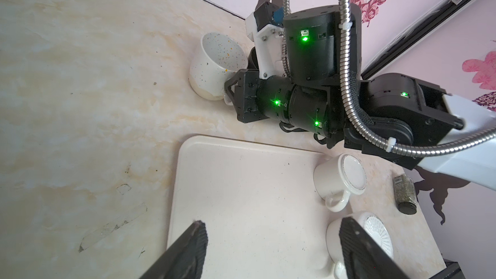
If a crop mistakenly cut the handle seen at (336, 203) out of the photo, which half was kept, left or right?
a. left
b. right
a. left
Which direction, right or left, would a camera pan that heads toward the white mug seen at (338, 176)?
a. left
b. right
b. right
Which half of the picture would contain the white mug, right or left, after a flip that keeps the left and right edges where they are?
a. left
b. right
b. right
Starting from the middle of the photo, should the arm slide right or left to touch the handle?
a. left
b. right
b. right
